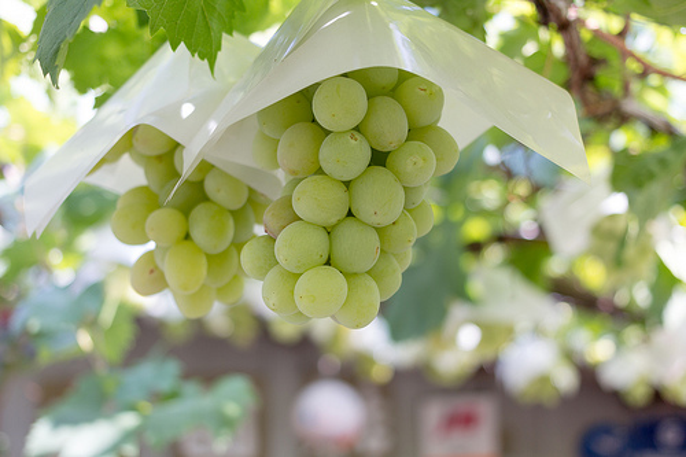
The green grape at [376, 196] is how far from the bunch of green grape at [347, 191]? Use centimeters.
approx. 2.0 centimeters
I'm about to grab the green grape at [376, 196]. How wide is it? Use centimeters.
approx. 2.7 centimeters
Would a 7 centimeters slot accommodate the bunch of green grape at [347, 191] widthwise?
no
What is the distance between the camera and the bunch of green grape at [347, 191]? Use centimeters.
approx. 53.2 centimeters
